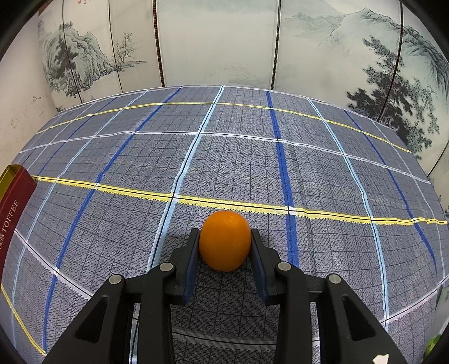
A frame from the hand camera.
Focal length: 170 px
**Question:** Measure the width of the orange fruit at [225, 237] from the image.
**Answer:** approx. 1.2 in

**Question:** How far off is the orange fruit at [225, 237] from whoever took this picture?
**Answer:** approx. 3.8 in

